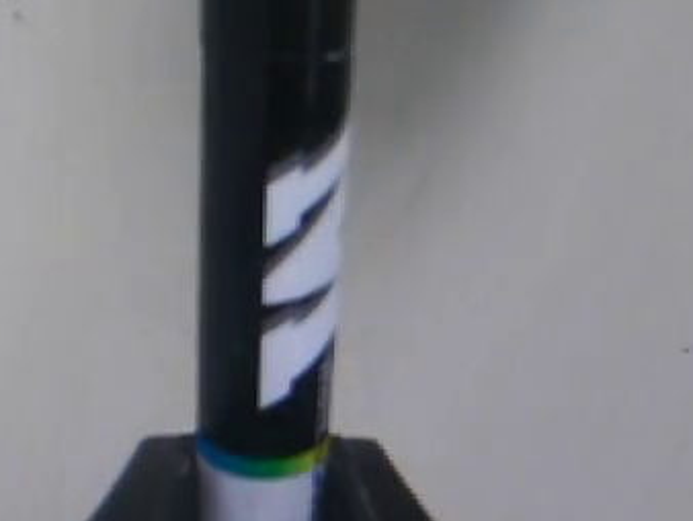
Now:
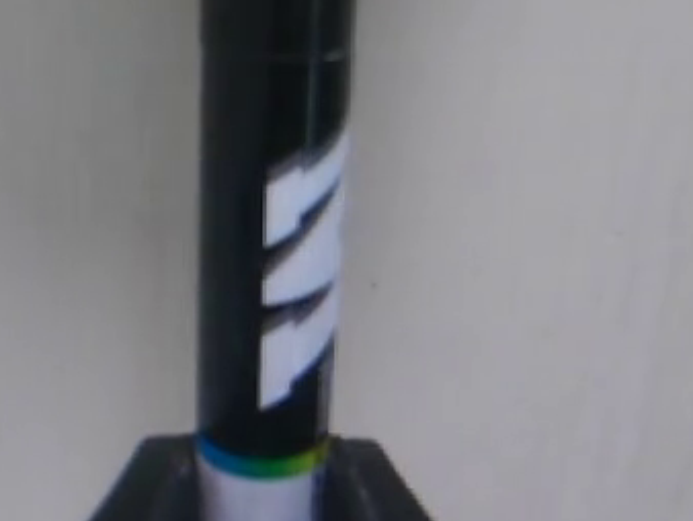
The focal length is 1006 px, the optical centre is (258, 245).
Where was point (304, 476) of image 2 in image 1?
moved
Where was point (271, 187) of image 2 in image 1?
moved
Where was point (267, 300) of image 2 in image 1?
moved
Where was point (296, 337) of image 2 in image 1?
moved
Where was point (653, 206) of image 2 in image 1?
out of view
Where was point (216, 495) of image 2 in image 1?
moved
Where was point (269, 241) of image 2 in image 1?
moved
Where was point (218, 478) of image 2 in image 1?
moved
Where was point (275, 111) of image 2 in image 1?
moved
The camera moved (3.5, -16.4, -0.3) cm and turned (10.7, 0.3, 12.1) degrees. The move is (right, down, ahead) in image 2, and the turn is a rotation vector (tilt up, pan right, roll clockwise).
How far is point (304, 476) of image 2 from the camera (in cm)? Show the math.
In image 1: it moved, so can't triangulate
Estimated depth ≈ 10.4 cm
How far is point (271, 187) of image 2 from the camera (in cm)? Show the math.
In image 1: it moved, so can't triangulate
Estimated depth ≈ 9.2 cm
